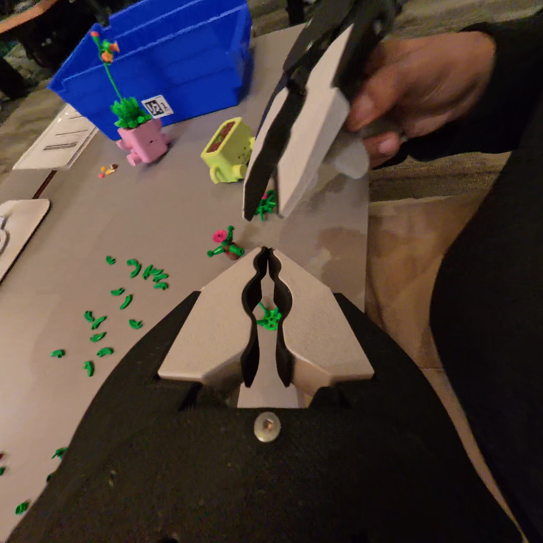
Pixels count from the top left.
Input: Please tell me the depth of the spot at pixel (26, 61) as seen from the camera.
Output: 355.4 cm
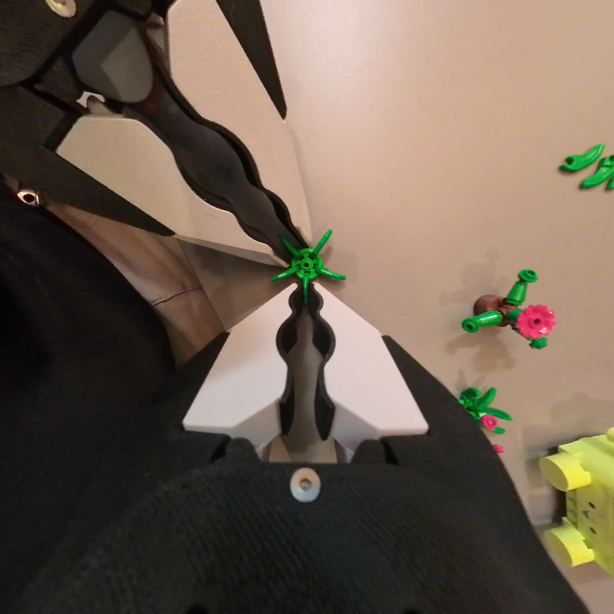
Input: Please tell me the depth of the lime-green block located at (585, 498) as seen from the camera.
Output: 14.0 cm
